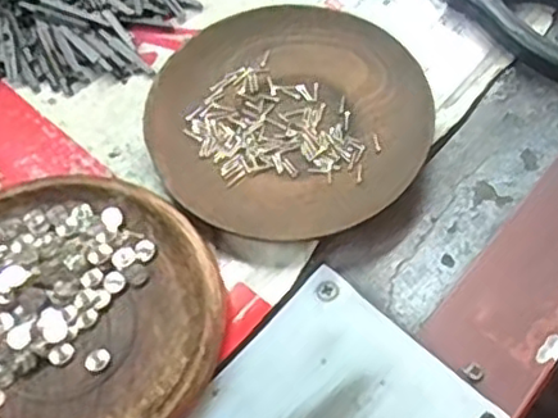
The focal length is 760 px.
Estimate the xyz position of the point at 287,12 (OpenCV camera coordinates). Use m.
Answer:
(0.005, -0.091, 0.356)

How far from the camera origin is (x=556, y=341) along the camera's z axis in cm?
28.7

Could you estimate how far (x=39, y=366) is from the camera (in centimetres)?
29.6

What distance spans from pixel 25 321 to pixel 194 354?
6.2 cm

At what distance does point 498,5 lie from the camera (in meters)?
0.34

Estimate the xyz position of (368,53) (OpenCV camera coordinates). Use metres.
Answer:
(0.041, -0.071, 0.346)

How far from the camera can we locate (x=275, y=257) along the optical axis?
0.31 metres

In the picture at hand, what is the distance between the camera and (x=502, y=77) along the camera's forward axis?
1.137 ft

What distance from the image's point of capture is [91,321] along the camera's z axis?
30.3 centimetres

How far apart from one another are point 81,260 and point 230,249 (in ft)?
0.18

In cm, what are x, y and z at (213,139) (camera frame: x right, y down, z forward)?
(-2.6, -3.0, 33.5)

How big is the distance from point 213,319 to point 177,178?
6.4 centimetres

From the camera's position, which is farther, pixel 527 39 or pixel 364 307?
pixel 527 39

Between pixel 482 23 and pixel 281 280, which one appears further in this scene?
pixel 482 23

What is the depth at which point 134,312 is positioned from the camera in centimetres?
30.3

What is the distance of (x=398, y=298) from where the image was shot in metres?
0.30

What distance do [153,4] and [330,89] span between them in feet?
0.31

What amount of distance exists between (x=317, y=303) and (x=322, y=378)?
0.03 m

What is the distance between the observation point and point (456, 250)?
311mm

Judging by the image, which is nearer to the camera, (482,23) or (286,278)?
(286,278)
